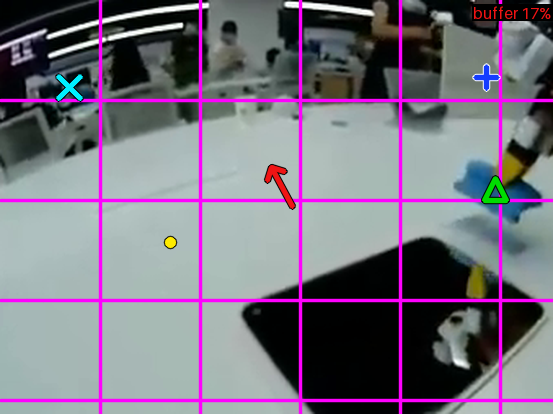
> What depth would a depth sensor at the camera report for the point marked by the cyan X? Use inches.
140.1
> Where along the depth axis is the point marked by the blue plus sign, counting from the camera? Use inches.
45.4
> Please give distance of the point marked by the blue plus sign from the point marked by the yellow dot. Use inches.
53.6
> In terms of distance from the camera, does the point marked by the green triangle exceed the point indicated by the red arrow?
no
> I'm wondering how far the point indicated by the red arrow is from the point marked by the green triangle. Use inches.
15.1
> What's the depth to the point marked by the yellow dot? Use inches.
15.5
